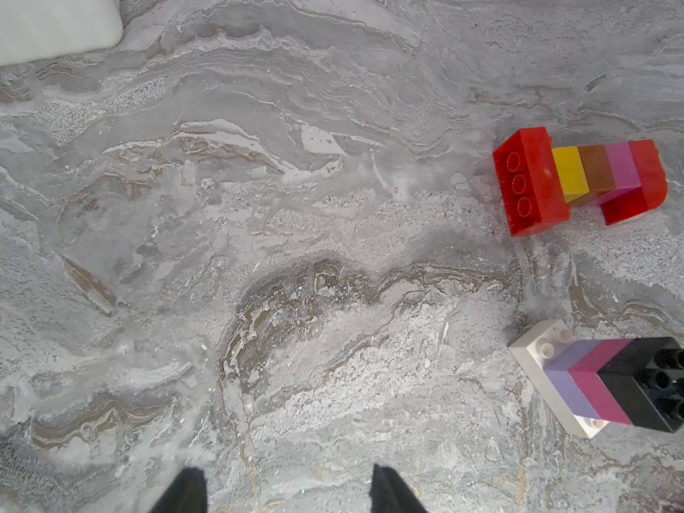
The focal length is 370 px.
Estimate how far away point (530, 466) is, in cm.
24.1
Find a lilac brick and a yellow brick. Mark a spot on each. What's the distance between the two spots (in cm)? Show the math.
Lilac brick: pixel (557, 367), depth ≈ 22.5 cm
Yellow brick: pixel (568, 160), depth ≈ 24.7 cm
Gap across the image ≈ 12.8 cm
Depth gap = 24.7 - 22.5 = 2.2 cm
Straight-line distance = sqrt(gap across the image^2 + depth gap^2) = sqrt(12.8^2 + 2.2^2) = 13.0 cm
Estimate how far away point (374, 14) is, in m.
0.29
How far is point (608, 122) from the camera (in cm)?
29.2
